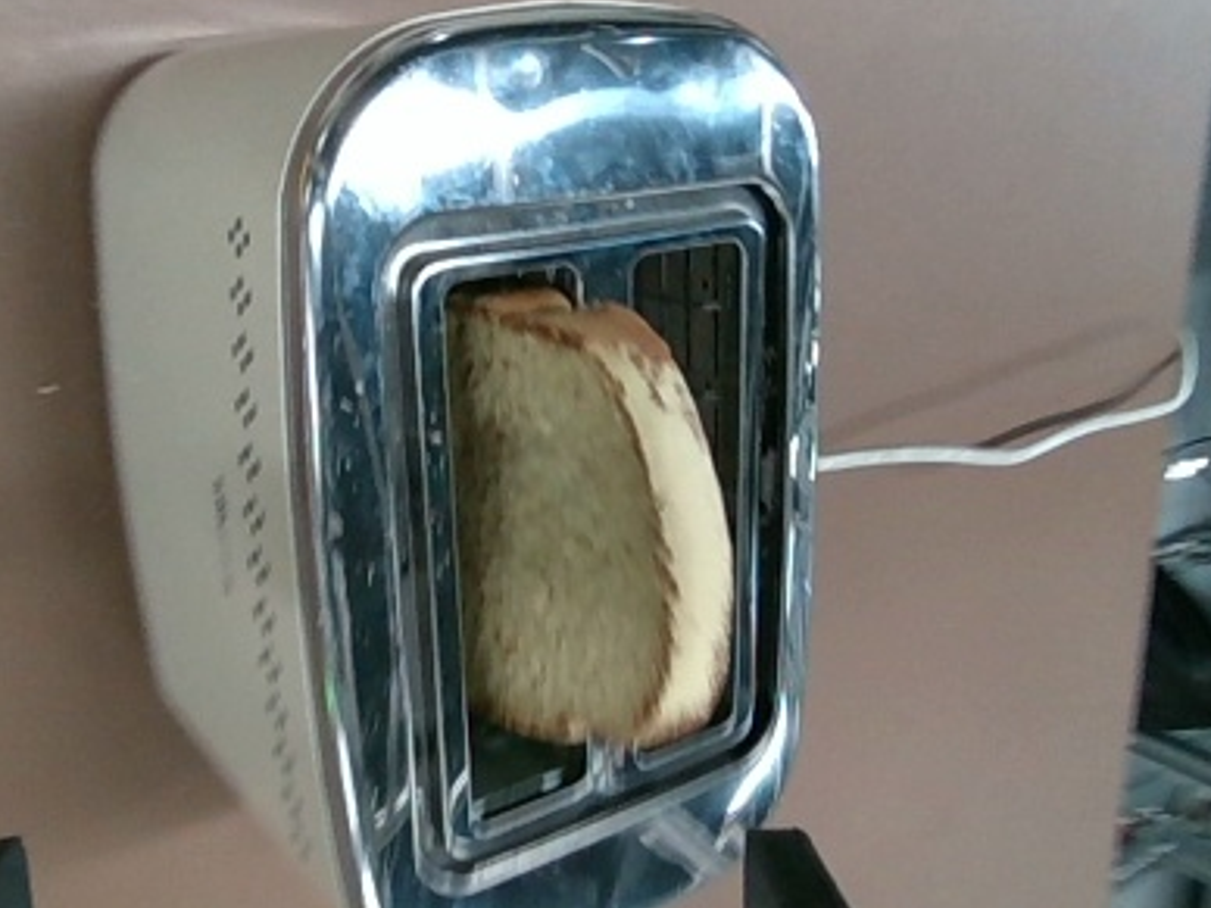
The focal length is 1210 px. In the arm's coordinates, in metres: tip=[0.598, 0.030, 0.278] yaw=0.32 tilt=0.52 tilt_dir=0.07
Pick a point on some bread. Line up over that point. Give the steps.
Bread: at (582, 513)
Where the gripper would land: (26, 433)
Error right in the image ~ 0.083 m
Error up in the image ~ 0.014 m (measured parallel to the ground, though from here the point appears below the landing spot)
Image right, in the arm's axes = (cos(yaw), sin(yaw)) = (cos(0.32), sin(0.32)) = (0.949, 0.315)
Image up, in the arm's axes = (-sin(yaw), cos(yaw)) = (-0.315, 0.949)
Move = error right * image right + error up * image up = 0.083 * (0.949, 0.315) + 0.014 * (-0.315, 0.949) = (0.074, 0.039) m
Target = tip + move = (0.598, 0.030) + (0.074, 0.039) = (0.672, 0.069) m
Length of the move = sqrt(0.074**2 + 0.039**2) = 0.084 m
Lined up to begin with (within 0.02 m)? 0.084 >= 0.02, so no
